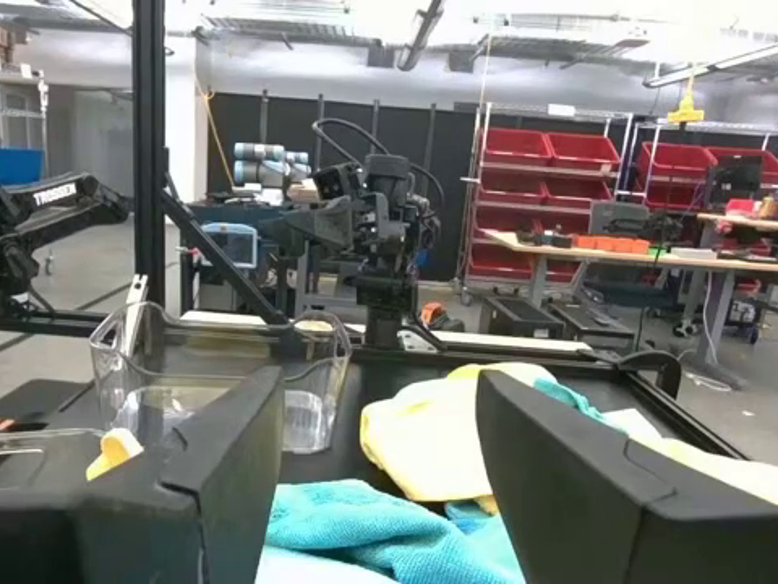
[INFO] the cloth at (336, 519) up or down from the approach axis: down
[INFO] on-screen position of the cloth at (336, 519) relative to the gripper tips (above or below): below
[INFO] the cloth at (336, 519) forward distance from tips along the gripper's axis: 127mm
